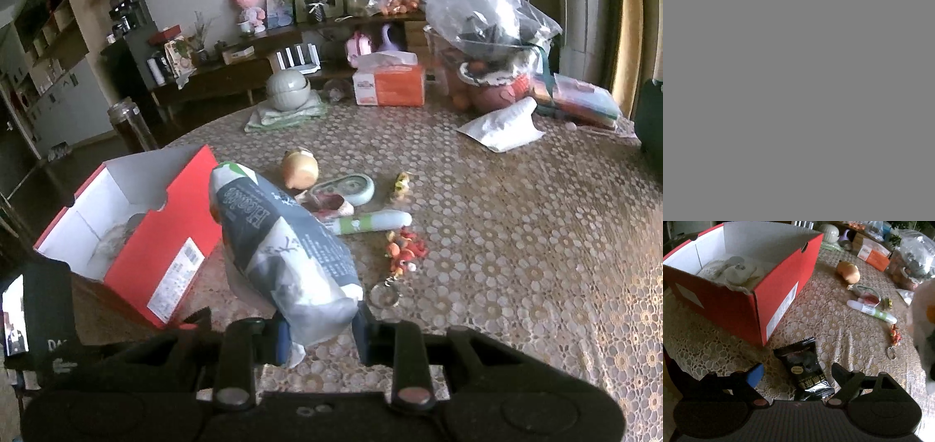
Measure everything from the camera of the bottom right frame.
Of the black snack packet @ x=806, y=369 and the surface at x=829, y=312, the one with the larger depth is the surface at x=829, y=312.
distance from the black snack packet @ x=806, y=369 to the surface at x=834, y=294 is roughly 19 cm
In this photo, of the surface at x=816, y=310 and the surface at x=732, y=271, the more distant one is the surface at x=816, y=310.
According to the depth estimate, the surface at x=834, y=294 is 26 cm from the camera.
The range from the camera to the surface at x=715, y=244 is 23 cm.
